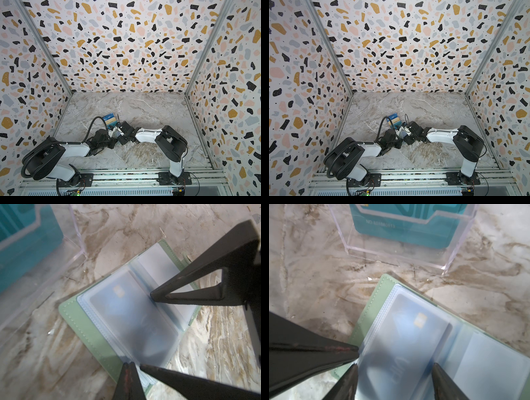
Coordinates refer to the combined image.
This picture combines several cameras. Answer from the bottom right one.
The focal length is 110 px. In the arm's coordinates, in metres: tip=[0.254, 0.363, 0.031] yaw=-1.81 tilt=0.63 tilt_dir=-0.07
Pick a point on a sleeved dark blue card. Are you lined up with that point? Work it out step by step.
Sleeved dark blue card: pixel (410, 331)
Going straight down, the gripper lands at: (393, 368)
Error right in the picture ≈ 0.014 m
Error up in the picture ≈ 0.029 m
Picture right, in the arm's axes = (cos(yaw), sin(yaw)) = (cos(-1.81), sin(-1.81)) = (-0.237, -0.972)
Picture up, in the arm's axes = (-sin(yaw), cos(yaw)) = (0.972, -0.237)
Move = error right × picture right + error up × picture up = 0.014 × (-0.237, -0.972) + 0.029 × (0.972, -0.237) = (0.025, -0.020) m
Target = tip + move = (0.254, 0.363) + (0.025, -0.020) = (0.279, 0.343) m
Distance to move = √(0.025² + (-0.020)²) = 0.032 m
Lined up (within 0.02 m)? 0.032 ≥ 0.02, so no
